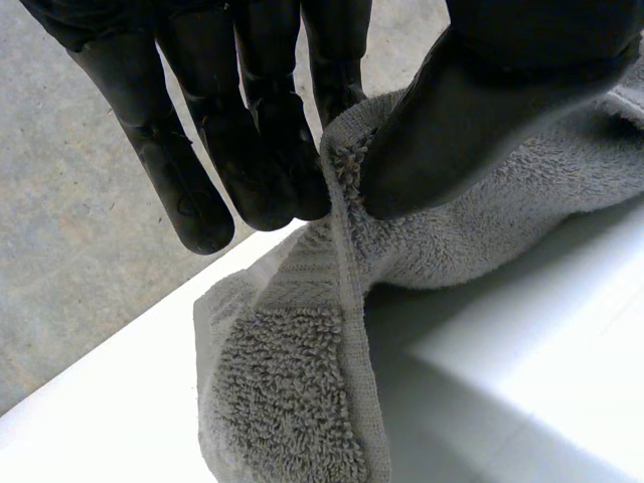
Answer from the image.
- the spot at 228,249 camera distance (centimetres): 63
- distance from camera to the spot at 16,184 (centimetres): 51
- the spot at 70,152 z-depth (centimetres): 53
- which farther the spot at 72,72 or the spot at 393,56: spot at 393,56
